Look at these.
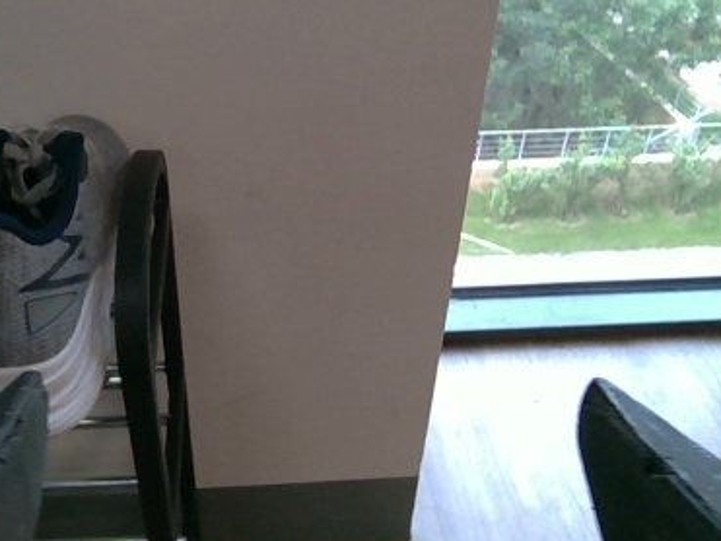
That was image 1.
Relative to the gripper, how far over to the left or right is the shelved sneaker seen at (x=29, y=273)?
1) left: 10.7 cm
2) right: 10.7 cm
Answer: 1
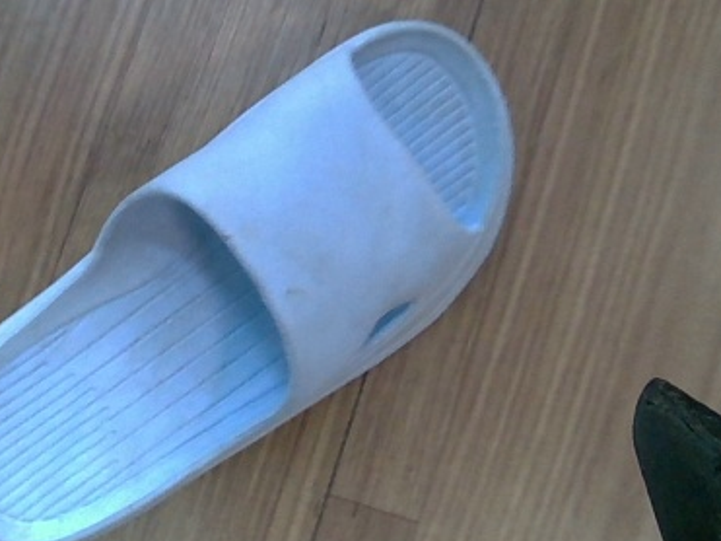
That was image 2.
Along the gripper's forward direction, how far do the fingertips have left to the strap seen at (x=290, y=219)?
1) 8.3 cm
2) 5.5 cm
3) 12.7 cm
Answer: 3
